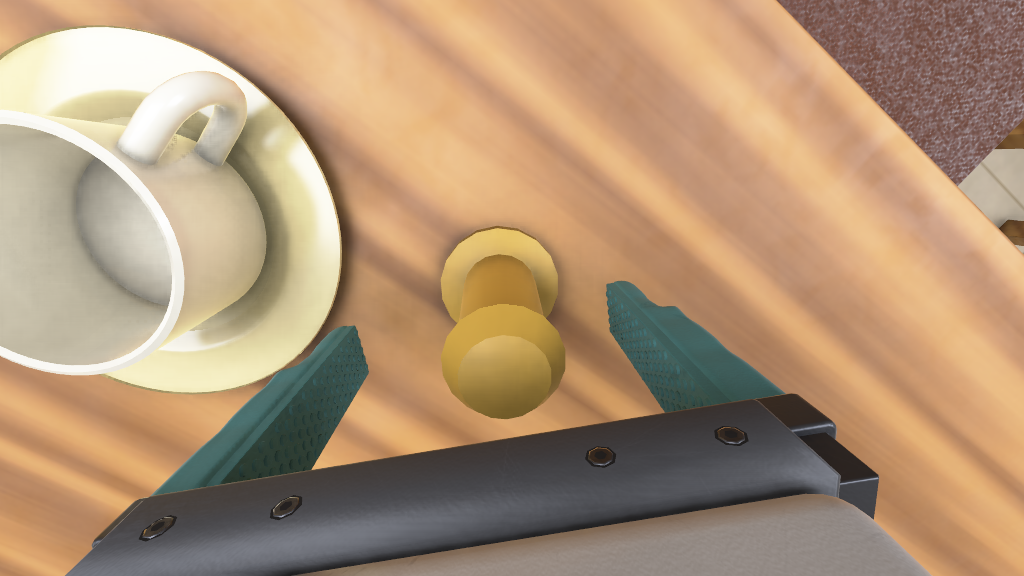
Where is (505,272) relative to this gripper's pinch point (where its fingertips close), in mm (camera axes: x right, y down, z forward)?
(9, -25, -12)

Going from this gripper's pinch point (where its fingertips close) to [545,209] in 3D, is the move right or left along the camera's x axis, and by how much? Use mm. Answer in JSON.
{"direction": "right", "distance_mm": 29}

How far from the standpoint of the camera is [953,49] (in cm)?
47.2

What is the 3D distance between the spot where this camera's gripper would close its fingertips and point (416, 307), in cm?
5.3

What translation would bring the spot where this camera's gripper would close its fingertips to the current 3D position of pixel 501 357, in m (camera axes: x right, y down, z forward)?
(0.009, 0.002, -0.066)

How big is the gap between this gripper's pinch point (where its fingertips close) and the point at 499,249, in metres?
0.041

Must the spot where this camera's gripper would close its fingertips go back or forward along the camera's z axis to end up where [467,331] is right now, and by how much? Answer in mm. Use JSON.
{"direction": "back", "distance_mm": 62}

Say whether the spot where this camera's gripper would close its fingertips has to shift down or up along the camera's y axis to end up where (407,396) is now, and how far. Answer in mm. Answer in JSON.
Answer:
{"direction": "down", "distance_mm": 44}

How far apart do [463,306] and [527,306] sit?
1.15 inches

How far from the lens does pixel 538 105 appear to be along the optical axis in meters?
0.193

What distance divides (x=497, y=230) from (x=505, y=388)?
10.0cm

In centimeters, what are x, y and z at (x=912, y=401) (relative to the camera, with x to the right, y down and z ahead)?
(24.4, 6.9, 25.1)

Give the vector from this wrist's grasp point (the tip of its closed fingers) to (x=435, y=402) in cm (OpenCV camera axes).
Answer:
(-3.2, 4.8, 5.3)

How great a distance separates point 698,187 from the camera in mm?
207

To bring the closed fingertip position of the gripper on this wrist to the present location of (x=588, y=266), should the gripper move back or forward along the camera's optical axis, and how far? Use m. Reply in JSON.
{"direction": "forward", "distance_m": 0.033}

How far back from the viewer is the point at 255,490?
71 mm

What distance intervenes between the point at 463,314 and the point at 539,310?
0.091ft

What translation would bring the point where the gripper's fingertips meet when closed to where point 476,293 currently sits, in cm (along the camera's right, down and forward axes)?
(-0.1, -1.6, -2.8)

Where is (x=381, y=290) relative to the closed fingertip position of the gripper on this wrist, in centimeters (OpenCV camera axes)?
(-5.6, -1.7, 3.2)

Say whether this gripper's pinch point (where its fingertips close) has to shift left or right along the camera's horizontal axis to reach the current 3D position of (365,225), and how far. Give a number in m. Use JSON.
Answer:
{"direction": "left", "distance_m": 0.061}
